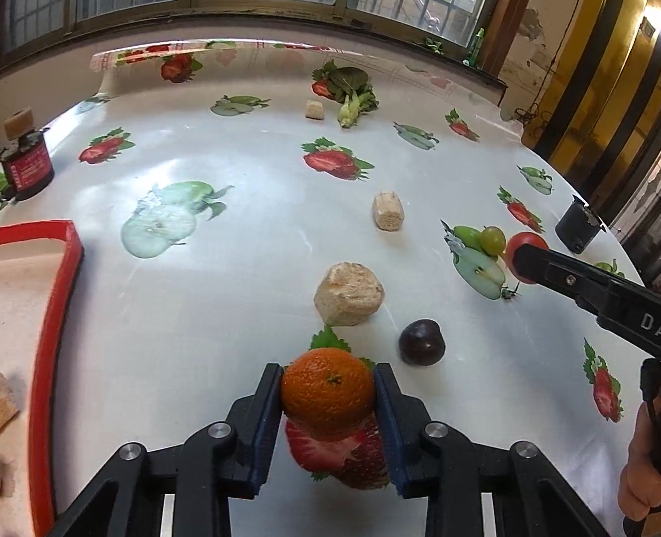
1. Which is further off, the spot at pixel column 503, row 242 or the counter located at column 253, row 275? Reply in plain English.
I'd go with the spot at pixel column 503, row 242.
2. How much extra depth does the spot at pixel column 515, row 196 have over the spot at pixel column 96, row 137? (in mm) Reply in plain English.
Around 112 mm, I think.
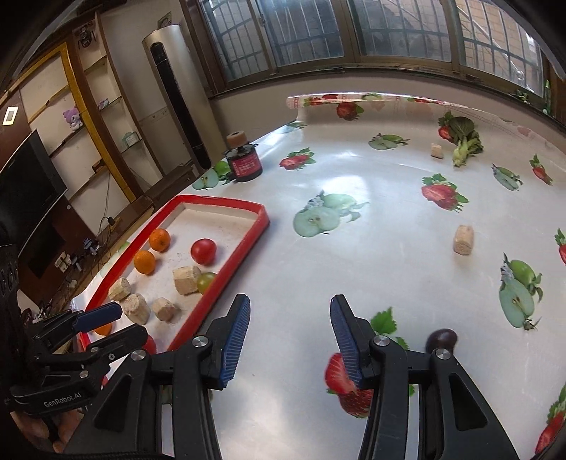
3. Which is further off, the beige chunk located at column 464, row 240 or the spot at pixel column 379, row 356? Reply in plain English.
I'd go with the beige chunk located at column 464, row 240.
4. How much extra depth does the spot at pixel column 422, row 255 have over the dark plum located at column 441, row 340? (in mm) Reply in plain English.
Around 75 mm, I think.
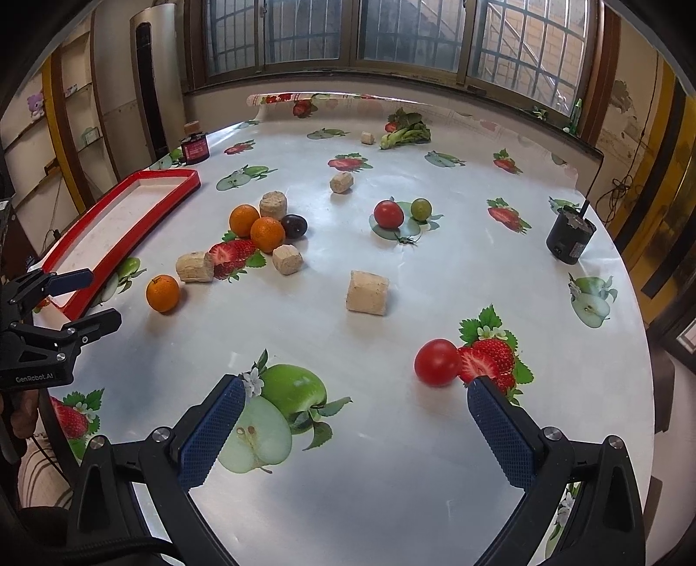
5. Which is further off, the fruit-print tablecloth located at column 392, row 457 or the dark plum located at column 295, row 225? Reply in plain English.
I'd go with the dark plum.
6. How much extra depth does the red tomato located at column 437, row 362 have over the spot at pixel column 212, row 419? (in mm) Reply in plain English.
Around 88 mm, I think.
